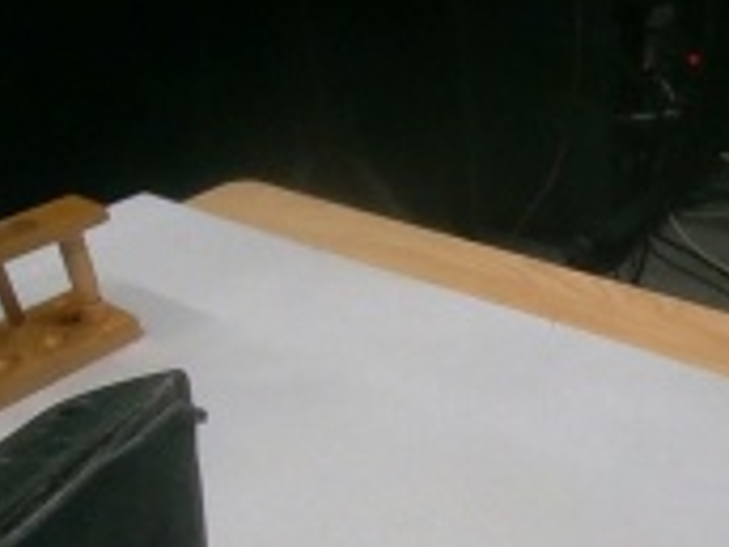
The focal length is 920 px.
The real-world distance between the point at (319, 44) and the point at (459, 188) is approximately 37 centimetres.
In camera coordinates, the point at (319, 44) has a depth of 181 centimetres.
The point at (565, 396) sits 48 centimetres from the camera.
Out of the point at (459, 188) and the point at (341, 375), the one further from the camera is the point at (459, 188).
